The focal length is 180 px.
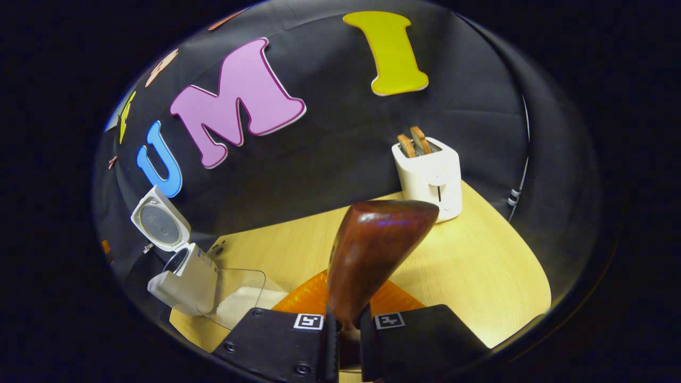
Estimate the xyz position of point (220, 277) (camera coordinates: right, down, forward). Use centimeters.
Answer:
(-39.8, 30.4, 39.7)

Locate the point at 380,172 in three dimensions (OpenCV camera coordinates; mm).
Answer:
(110, -76, 463)

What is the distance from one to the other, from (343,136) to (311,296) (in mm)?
378

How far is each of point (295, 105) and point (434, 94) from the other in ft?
1.11

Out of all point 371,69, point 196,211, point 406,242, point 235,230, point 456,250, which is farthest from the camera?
point 235,230

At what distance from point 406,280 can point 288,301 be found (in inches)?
9.09

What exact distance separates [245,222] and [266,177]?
0.28 metres

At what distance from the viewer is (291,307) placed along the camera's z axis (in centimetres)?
7.8

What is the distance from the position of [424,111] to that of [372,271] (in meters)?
0.45

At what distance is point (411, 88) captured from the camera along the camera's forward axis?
0.30 metres

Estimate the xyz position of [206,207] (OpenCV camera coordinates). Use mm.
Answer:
(-524, 49, 512)

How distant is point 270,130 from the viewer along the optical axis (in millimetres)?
343

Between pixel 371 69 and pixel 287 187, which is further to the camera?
pixel 287 187

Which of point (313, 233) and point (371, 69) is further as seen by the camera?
point (313, 233)

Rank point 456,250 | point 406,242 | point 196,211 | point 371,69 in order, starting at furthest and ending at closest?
point 196,211, point 371,69, point 456,250, point 406,242

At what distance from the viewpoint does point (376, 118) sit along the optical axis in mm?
359

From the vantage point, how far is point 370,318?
68 millimetres

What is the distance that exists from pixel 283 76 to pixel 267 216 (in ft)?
1.66

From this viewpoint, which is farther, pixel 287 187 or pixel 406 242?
pixel 287 187

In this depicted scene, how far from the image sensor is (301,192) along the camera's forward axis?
498mm

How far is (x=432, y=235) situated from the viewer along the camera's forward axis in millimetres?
304

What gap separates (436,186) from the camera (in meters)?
0.27

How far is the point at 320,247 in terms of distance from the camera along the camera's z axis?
412 mm
